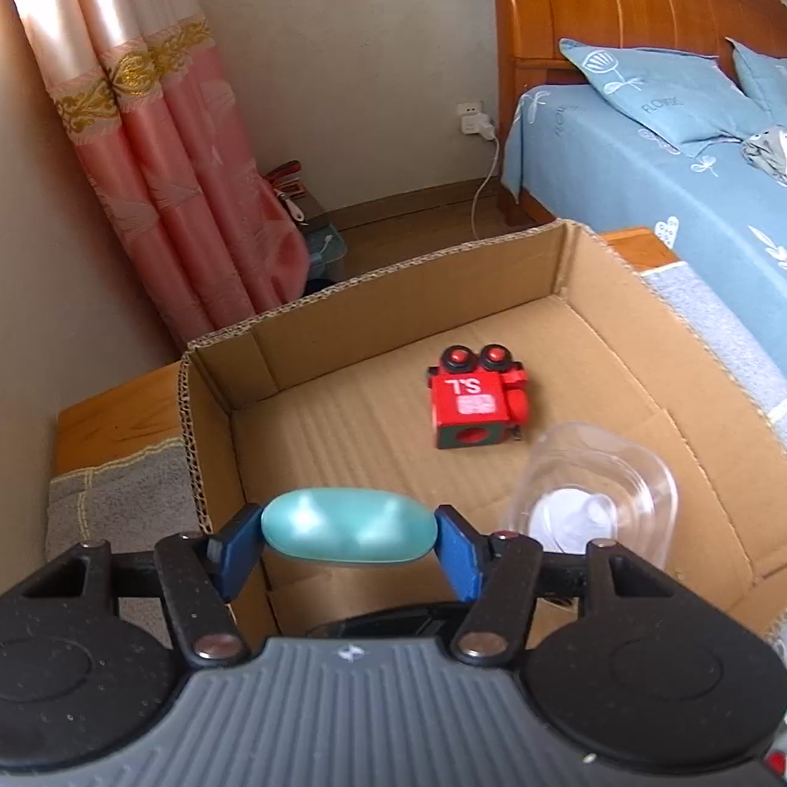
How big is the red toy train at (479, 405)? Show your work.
True size ≈ 4.8 cm
Edges: (475, 353), (483, 445)
Apparent size = sqrt((483 - 475)^2 + (445 - 353)^2) = 92 px
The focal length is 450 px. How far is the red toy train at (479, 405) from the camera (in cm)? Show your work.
Depth = focal length * true size / apparent size = 450 * 4.8 / 92 = 23.5 cm
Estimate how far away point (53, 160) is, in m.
0.379
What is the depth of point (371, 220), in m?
1.302
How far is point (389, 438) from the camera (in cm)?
24.6
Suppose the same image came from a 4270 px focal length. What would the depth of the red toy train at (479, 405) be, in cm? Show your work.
Depth = focal length * true size / apparent size = 4270 * 4.8 / 92 = 222.8 cm
